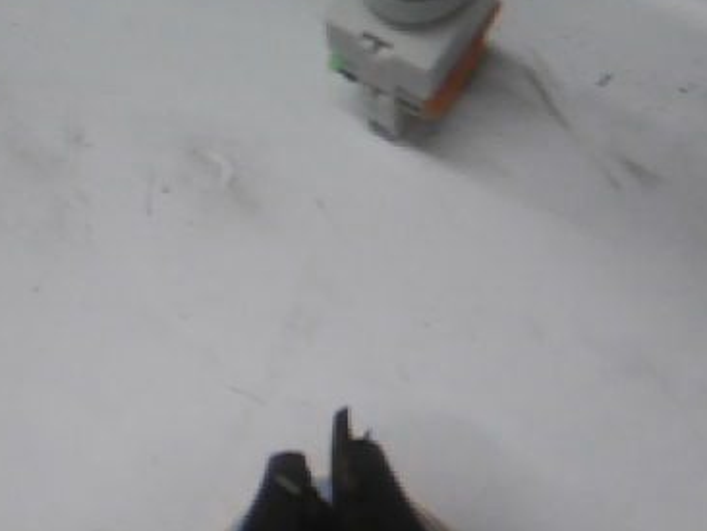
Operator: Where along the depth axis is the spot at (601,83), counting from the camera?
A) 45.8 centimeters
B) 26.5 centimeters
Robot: B) 26.5 centimeters
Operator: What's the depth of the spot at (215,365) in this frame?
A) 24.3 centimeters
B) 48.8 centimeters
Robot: A) 24.3 centimeters
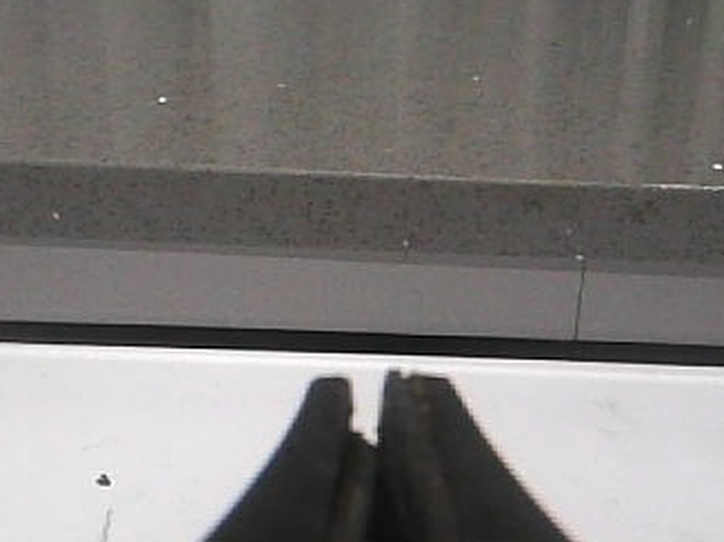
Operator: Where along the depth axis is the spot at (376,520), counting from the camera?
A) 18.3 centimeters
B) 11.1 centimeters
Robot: B) 11.1 centimeters
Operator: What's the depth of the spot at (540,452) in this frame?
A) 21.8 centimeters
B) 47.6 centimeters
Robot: B) 47.6 centimeters
